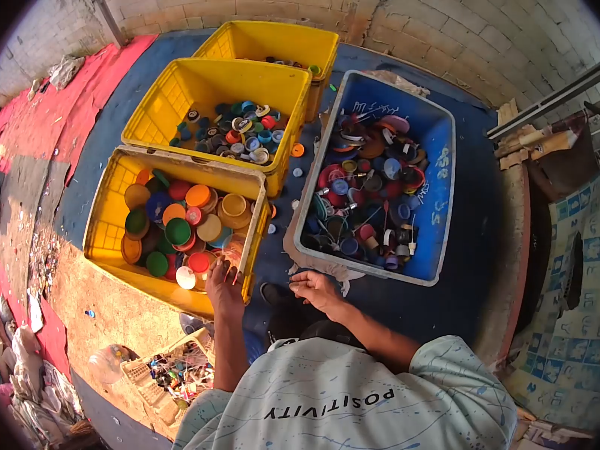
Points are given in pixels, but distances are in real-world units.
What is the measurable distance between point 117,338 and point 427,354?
2122 millimetres

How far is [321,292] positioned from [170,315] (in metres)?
1.382

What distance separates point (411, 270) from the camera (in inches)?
27.55

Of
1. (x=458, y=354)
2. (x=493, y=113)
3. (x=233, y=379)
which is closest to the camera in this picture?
(x=458, y=354)

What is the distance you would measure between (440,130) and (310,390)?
35.18 inches

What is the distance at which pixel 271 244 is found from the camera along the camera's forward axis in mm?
1390

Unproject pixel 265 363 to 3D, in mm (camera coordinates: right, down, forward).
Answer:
(-66, 250, 358)

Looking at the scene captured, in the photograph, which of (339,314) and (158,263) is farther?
(158,263)

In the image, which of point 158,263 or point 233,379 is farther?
point 158,263

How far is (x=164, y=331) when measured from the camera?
125.9cm

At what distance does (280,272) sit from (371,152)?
2.770ft

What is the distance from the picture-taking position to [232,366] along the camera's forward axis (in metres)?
0.363

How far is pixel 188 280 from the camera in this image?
0.747 meters

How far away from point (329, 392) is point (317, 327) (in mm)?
237

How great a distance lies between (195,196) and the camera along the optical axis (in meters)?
0.769

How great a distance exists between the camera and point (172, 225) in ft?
2.367

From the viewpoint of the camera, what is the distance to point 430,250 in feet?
2.025

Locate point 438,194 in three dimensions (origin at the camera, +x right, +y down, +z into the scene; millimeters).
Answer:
(460, -102, 662)

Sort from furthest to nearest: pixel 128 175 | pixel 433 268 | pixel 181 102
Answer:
pixel 181 102 → pixel 128 175 → pixel 433 268

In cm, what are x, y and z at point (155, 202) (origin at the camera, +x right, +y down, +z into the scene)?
(-55.5, -8.6, 75.6)

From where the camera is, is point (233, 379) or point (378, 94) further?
point (378, 94)

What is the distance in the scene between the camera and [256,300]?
51.23 inches

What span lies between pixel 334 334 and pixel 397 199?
22.59 inches
